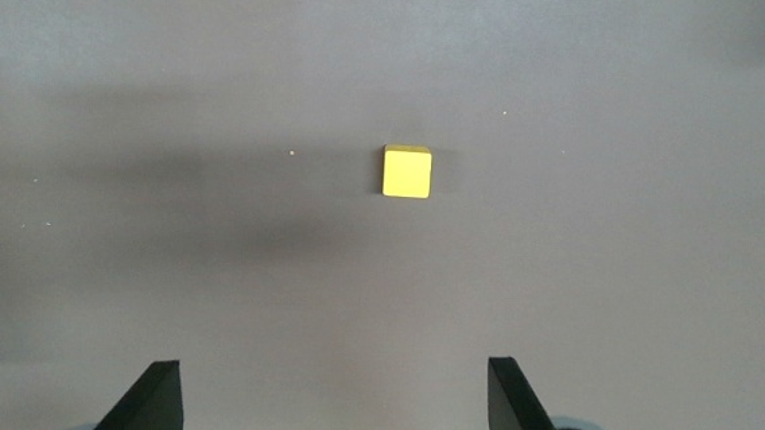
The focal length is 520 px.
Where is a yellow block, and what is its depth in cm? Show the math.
Position in the image: (407, 163)
Opposite edges: (405, 195), (408, 146)
Span in pixels = √((408 − 405)² + (195 − 146)²) = 49 px
Physical span ≈ 5.4 cm
Distance from the camera = focal length × physical span ÷ span in pixels = 520 × 5.4 ÷ 49 = 57.3 cm
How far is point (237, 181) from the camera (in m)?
0.610
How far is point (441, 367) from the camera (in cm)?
65.4
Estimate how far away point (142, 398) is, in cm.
12.9
